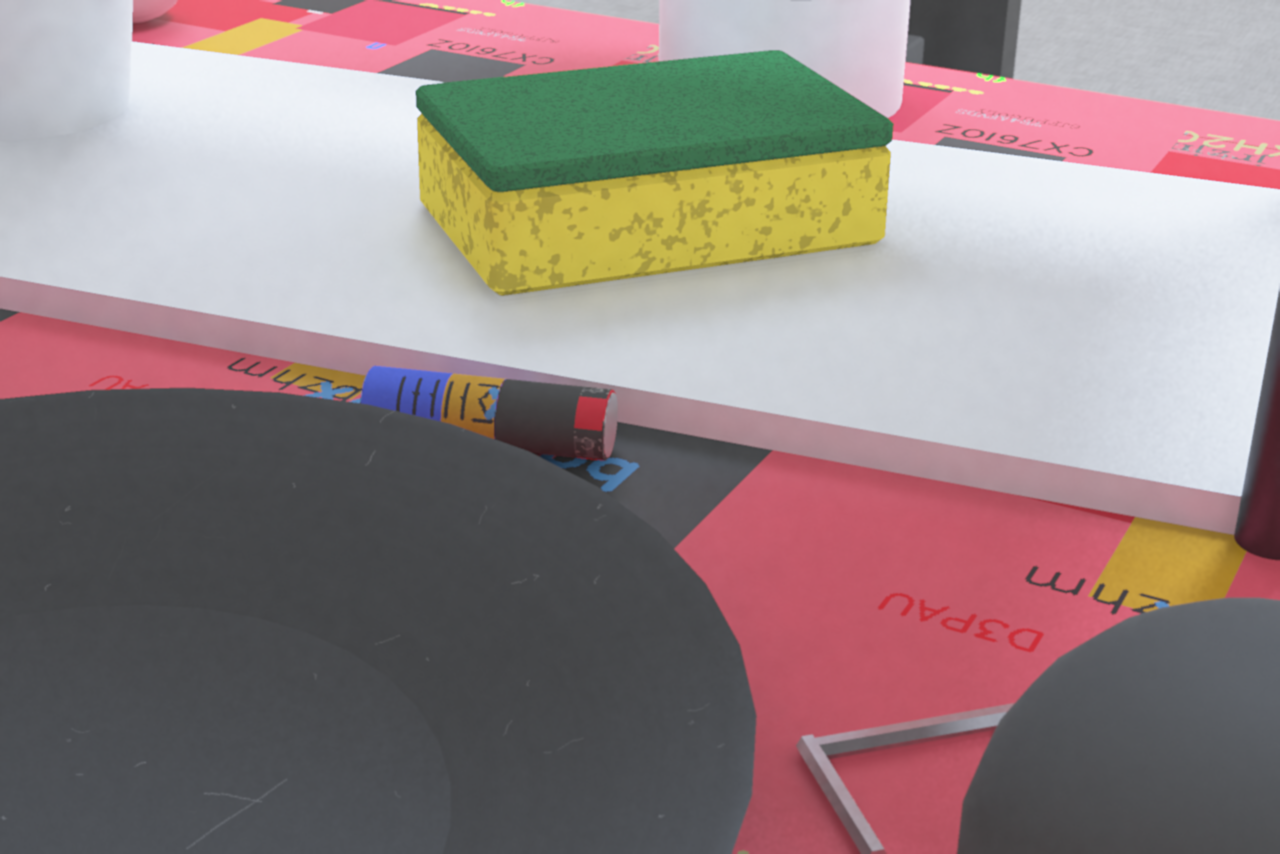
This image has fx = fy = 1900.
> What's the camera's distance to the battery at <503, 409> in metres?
0.374 m
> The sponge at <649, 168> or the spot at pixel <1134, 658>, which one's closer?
The spot at pixel <1134, 658>
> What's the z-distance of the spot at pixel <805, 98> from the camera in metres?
0.462 m
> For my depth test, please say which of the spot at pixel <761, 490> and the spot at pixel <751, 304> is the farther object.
The spot at pixel <751, 304>
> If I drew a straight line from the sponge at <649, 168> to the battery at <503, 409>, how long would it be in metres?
0.082 m
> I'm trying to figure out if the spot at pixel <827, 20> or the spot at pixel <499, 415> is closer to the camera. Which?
The spot at pixel <499, 415>
